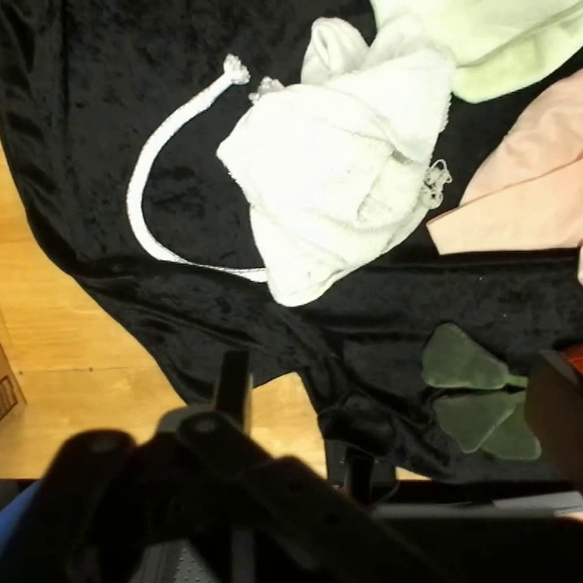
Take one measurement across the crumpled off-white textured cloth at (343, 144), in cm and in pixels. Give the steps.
True span: about 22.4 cm
Endpoints: (252, 234), (446, 45)
Span in pixels = sqrt((446 - 252)^2 + (234 - 45)^2) = 271 px
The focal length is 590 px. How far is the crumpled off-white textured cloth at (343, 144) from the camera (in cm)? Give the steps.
Depth = focal length * true span / span in pixels = 590 * 22.4 / 271 = 48.8 cm
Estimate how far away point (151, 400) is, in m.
0.672
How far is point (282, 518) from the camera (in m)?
0.086
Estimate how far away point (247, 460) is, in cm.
10.5
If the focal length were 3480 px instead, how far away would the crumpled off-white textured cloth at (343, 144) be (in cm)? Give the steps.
Depth = focal length * true span / span in pixels = 3480 * 22.4 / 271 = 287.6 cm
